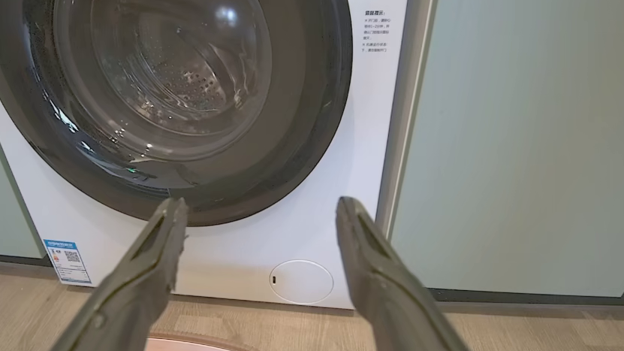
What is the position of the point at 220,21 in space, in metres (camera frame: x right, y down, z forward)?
(-0.119, -0.201, 0.459)

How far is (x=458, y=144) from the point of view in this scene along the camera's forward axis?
1.819 ft

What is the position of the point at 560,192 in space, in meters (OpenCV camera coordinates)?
(0.366, 0.023, 0.603)

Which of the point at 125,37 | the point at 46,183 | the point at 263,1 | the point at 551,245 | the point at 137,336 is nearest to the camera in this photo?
the point at 137,336

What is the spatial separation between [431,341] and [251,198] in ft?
1.57

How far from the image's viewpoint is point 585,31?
482mm

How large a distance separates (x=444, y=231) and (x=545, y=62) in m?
0.28

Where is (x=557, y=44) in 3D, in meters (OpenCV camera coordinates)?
(0.303, -0.163, 0.488)

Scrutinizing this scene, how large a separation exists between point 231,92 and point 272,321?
442mm

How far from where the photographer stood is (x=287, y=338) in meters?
0.69

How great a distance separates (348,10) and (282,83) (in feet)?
0.38

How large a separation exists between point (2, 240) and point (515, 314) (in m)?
1.01

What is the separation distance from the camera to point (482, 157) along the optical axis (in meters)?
0.57

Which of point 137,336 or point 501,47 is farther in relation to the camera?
point 501,47

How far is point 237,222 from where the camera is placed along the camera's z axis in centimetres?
60.3

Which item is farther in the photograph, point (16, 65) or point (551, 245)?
point (551, 245)

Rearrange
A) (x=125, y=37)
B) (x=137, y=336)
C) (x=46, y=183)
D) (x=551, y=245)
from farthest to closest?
1. (x=551, y=245)
2. (x=46, y=183)
3. (x=125, y=37)
4. (x=137, y=336)

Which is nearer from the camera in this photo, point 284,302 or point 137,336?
point 137,336

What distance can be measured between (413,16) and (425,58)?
55mm

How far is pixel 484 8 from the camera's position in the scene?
0.46m

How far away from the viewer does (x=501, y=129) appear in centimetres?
54.5

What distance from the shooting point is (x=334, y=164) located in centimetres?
55.0

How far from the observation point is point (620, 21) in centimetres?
47.7
